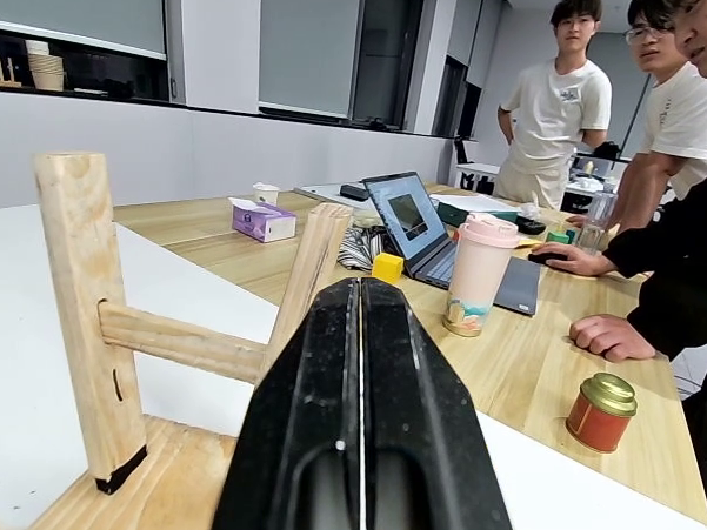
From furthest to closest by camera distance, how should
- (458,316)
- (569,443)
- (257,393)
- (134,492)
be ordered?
(458,316), (569,443), (134,492), (257,393)

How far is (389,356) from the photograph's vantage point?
0.211 feet

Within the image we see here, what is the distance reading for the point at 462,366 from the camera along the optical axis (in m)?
0.443

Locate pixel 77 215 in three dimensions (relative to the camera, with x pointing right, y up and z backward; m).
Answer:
(-0.117, 0.021, -0.152)

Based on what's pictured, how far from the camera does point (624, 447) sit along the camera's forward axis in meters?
0.351

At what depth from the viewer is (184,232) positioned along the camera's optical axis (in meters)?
0.748

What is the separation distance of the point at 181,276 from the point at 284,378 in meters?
0.546

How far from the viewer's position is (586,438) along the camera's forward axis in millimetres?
350

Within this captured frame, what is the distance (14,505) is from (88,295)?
17.8 centimetres

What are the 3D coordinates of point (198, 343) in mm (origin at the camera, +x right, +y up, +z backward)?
(-75, -38, -172)

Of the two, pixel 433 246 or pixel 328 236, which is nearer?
pixel 328 236

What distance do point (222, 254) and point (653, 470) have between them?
668 millimetres

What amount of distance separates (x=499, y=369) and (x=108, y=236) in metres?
0.431

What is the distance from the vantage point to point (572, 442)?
35.1 cm

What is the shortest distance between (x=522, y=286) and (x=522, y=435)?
404 millimetres

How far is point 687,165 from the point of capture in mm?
961

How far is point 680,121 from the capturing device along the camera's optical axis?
3.118ft

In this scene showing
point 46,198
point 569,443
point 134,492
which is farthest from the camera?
point 569,443

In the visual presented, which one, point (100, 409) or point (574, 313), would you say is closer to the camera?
point (100, 409)

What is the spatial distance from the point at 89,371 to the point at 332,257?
0.434 ft

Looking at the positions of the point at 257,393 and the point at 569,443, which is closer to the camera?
the point at 257,393

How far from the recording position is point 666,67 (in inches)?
37.95

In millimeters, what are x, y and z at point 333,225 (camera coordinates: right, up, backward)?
(-9, 19, -167)
